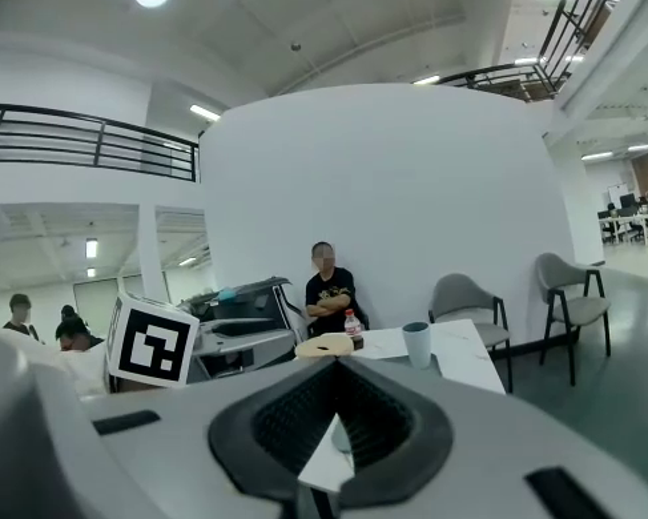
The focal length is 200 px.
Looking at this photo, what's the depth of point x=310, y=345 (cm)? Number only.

65.6

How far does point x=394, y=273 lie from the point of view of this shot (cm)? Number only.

156.2

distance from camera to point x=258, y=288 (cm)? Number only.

150.0

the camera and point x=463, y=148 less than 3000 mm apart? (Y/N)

Y

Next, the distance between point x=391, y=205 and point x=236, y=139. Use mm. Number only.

2215

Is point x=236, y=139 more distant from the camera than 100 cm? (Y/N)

Y

